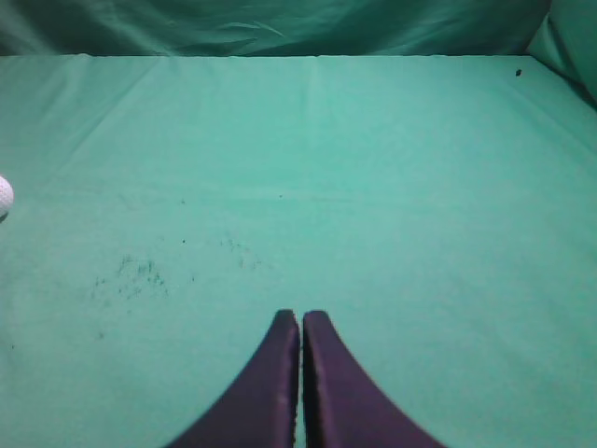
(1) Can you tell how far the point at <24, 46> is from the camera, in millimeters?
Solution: Somewhere near 743 millimeters.
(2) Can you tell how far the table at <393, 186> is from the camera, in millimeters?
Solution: It's roughly 405 millimeters from the lens.
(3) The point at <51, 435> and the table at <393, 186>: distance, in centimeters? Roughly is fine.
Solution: Around 30 centimeters.
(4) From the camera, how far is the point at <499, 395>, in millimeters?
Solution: Roughly 248 millimeters.
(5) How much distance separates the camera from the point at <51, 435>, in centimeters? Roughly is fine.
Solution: It's roughly 24 centimeters from the lens.
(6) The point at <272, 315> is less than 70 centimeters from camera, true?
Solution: Yes.
